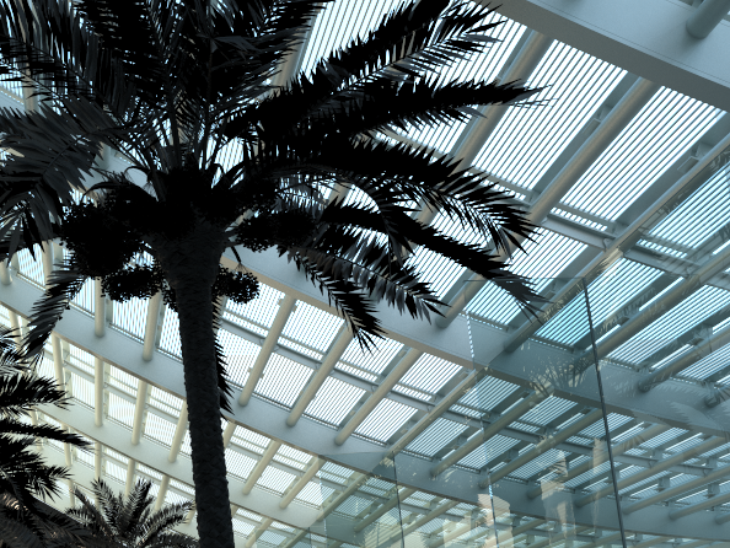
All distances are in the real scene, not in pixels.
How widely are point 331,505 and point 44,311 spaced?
3720 millimetres

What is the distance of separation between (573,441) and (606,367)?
314 mm

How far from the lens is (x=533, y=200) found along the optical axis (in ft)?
38.6

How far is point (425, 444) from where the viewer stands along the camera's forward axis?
6373 mm

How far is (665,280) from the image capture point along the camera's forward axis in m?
3.91

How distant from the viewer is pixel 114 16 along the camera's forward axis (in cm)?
770

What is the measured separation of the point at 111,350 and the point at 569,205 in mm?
10243

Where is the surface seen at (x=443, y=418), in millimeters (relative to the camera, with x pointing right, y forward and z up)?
(444, 6083, -805)

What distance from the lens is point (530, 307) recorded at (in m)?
4.39

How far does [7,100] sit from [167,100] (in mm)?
6944

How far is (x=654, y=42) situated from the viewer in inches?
345

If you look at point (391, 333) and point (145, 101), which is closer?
point (145, 101)

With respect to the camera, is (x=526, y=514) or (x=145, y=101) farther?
(x=145, y=101)

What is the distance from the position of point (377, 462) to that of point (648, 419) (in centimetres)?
321

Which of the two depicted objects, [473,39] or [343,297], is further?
[343,297]

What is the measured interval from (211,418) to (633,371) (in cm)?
391

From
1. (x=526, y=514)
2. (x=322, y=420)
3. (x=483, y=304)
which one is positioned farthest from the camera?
(x=322, y=420)

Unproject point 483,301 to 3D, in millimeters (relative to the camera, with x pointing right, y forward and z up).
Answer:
(463, 4349, -115)

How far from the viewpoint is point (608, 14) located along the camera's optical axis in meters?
8.77

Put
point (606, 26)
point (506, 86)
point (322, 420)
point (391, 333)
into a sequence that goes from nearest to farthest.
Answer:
point (506, 86), point (606, 26), point (391, 333), point (322, 420)

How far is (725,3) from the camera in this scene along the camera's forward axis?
335 inches

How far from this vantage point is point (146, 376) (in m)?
19.3

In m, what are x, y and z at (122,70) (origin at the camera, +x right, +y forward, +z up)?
(-1.59, 7.33, 1.29)
